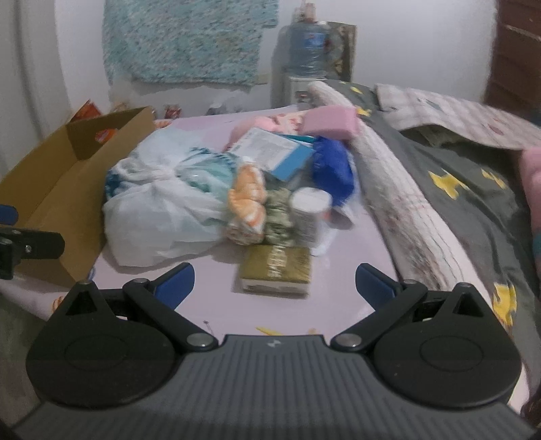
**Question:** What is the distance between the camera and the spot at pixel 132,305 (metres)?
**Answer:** 0.07 m

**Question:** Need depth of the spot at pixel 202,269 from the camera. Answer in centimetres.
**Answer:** 30 cm

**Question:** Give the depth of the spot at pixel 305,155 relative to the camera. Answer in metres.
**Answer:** 0.37 m

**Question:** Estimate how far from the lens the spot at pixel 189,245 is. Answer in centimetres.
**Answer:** 30 cm

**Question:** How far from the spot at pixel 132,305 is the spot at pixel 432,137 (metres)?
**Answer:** 0.60 m

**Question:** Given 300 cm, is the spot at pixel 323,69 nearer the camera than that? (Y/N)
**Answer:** Y

